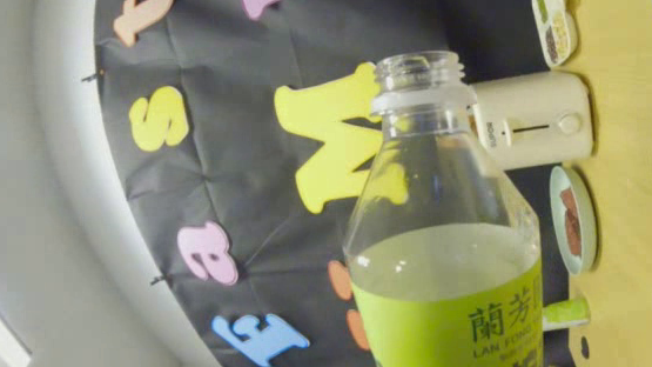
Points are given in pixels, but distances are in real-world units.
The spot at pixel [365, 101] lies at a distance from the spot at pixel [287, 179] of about 29.3cm.
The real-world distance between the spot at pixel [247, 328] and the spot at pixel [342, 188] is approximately 70.0cm.
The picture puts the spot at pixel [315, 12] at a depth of 78.3cm.
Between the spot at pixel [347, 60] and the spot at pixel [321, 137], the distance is 20.7cm.
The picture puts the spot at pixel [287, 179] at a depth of 94.9cm.
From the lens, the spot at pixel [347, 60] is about 79.7cm away.
